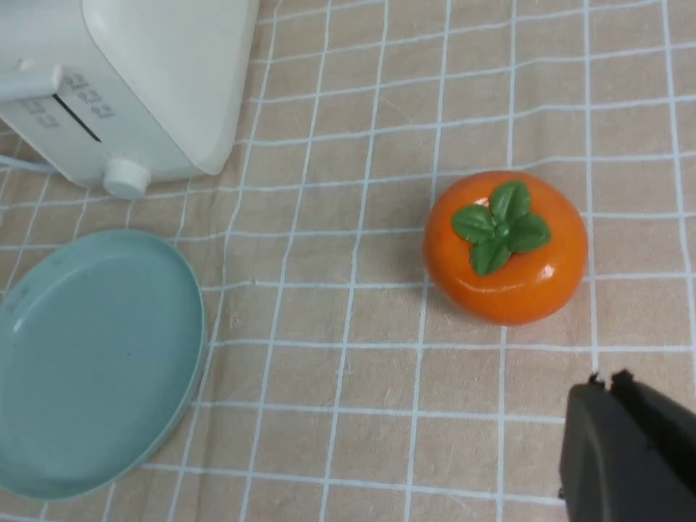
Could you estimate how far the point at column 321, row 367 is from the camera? 41.1cm.
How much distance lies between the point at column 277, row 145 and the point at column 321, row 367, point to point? 18.7cm.
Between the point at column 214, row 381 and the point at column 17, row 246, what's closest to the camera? The point at column 214, row 381.
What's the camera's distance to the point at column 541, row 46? 46.0cm.
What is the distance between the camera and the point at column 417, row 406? 37.9cm.
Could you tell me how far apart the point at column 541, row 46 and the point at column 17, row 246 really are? 44.3cm.
